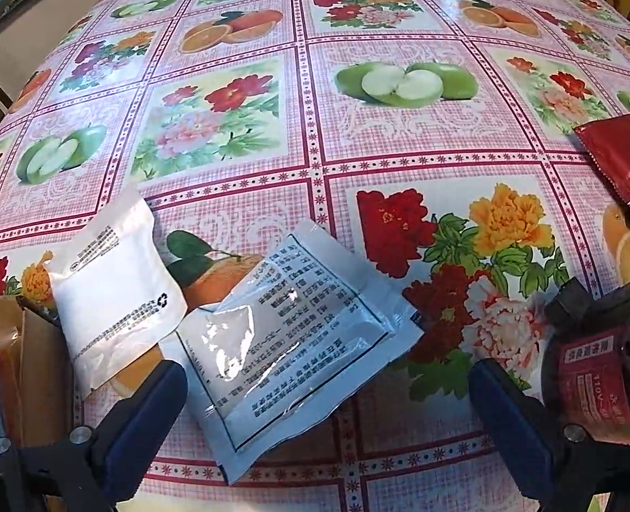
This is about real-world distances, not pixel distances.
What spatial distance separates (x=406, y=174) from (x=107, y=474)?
155 millimetres

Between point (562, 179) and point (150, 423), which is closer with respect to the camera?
point (150, 423)

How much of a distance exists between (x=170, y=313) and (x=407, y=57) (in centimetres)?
20.3

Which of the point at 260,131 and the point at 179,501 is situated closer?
the point at 179,501

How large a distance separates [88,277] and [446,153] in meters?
0.182

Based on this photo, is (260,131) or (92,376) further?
(260,131)

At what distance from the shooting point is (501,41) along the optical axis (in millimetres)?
198

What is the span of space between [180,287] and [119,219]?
0.168 ft

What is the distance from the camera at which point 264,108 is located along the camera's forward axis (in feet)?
0.576

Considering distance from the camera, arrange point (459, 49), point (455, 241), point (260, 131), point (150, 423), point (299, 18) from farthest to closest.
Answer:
point (299, 18) → point (459, 49) → point (260, 131) → point (455, 241) → point (150, 423)

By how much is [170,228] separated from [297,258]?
0.223ft

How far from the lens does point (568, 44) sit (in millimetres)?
203

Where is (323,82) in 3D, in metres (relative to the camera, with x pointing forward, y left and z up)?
(0.180, -0.004, 0.103)

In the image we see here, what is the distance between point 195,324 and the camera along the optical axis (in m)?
0.120

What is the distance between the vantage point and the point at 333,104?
17.0 cm

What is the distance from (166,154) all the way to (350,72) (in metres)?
0.118

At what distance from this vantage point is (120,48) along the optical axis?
23.9cm

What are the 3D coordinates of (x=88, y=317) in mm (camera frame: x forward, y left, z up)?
(124, 102, -27)

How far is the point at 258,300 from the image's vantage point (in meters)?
0.117

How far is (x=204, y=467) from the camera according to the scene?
0.336ft

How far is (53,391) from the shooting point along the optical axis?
0.338ft

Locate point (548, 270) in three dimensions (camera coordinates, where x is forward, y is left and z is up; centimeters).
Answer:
(12.1, -10.2, -0.6)

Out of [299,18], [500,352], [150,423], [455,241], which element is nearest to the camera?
[150,423]
